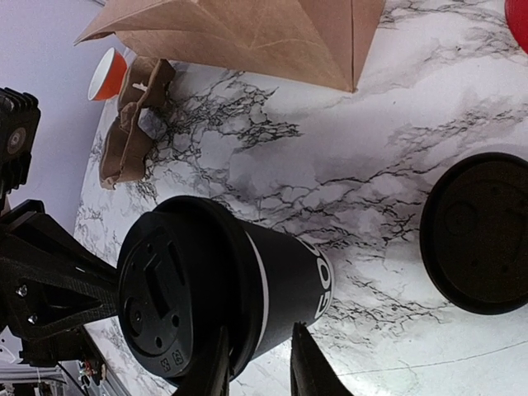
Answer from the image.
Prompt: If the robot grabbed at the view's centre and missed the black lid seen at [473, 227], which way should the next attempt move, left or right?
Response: right

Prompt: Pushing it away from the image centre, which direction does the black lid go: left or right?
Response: right

